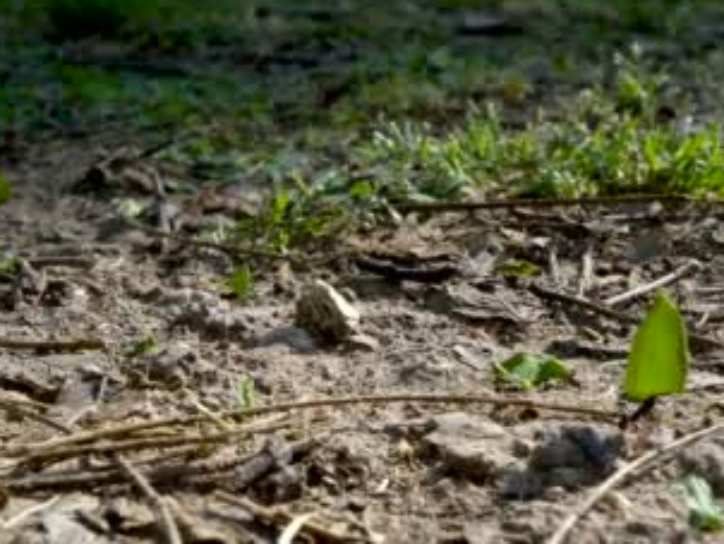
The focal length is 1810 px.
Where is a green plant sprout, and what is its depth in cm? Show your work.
Position in the image: (658, 353)
Opposite edges: (643, 408), (670, 300)
Apparent size = √((670 − 643)² + (408 − 300)²) = 111 px
Real size ≈ 3.4 cm
Depth = focal length × real size ÷ apparent size = 1810 × 3.4 ÷ 111 = 55.4 cm
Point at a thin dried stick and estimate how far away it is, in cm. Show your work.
Position in the image: (322, 403)
Opposite edges: (10, 451), (619, 413)
Apparent size = √((619 − 10)² + (451 − 413)²) = 610 px
Real size ≈ 19.3 cm
Depth = focal length × real size ÷ apparent size = 1810 × 19.3 ÷ 610 = 57.3 cm
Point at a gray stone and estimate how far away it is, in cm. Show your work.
Position in the image: (473, 446)
Opposite edges: (430, 432), (519, 461)
Apparent size = √((519 − 430)² + (461 − 432)²) = 94 px
Real size ≈ 2.8 cm
Depth = focal length × real size ÷ apparent size = 1810 × 2.8 ÷ 94 = 53.9 cm
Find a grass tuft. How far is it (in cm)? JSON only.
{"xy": [564, 161], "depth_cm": 81.5}
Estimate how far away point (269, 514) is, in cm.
51.2
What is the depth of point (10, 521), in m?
0.510
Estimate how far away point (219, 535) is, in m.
0.500
